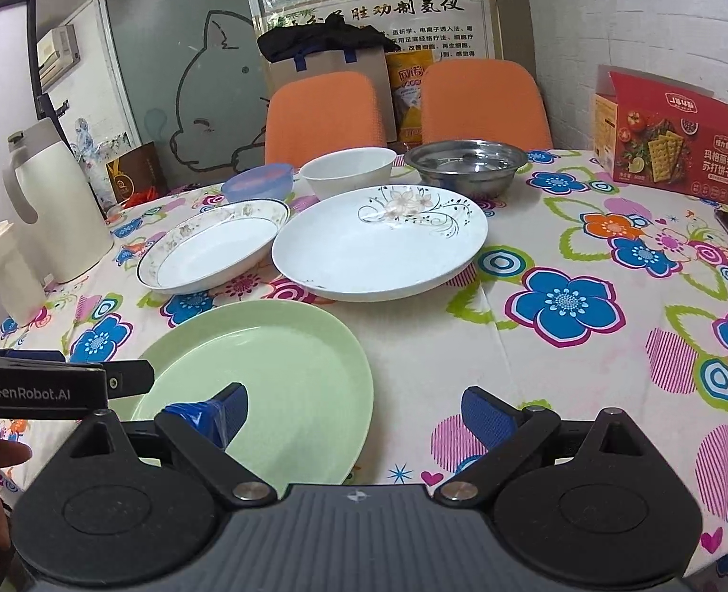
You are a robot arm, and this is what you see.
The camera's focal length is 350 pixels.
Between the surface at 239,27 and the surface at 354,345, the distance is 1565 mm.
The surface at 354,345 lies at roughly 199 mm from the camera.
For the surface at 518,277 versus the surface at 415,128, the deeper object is the surface at 415,128.
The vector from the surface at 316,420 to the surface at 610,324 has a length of 199 mm.
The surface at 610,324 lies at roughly 197 mm from the camera.
